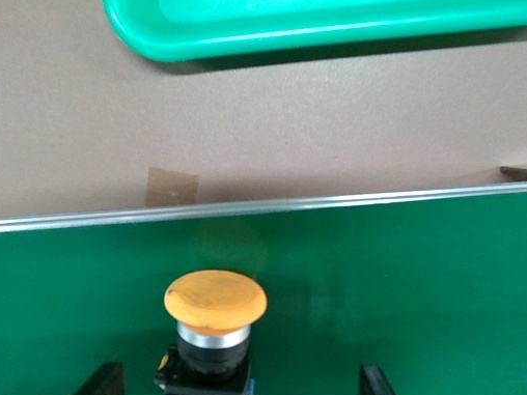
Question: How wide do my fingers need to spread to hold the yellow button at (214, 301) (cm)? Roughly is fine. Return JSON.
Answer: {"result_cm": 4}

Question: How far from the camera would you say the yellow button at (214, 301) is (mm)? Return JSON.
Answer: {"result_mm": 151}

